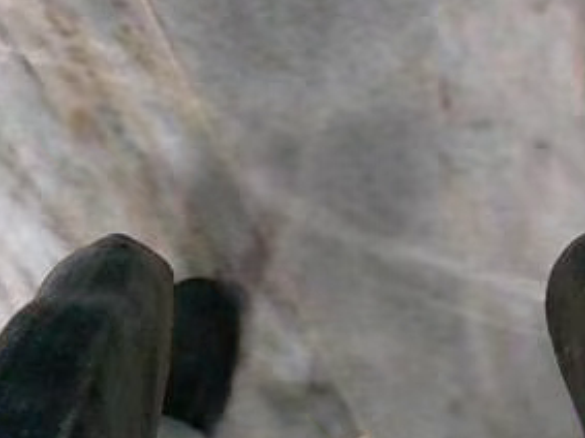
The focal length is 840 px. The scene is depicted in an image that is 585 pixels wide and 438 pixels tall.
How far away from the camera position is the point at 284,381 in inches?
25.49

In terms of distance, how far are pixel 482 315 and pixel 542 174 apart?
12.0 centimetres

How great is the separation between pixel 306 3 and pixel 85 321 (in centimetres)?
60.7

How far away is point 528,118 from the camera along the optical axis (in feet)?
2.150

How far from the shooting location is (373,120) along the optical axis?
0.652 meters

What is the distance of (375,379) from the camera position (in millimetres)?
647

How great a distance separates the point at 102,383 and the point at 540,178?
625 millimetres

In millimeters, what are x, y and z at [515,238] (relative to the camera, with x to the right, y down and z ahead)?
(174, 15, 654)

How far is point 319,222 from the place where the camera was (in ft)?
2.133

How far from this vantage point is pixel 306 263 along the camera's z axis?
0.649 metres

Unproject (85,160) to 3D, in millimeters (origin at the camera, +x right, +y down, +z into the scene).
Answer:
(-161, -45, 652)

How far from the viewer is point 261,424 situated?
646 millimetres

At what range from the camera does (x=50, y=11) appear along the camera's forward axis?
65.6 cm

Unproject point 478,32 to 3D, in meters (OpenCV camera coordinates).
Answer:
(0.145, -0.146, 0.655)

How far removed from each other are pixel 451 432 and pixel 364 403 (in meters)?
0.072

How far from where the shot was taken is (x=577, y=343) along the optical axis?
0.308 ft

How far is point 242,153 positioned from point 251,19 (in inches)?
4.12

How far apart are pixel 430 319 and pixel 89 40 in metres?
0.343
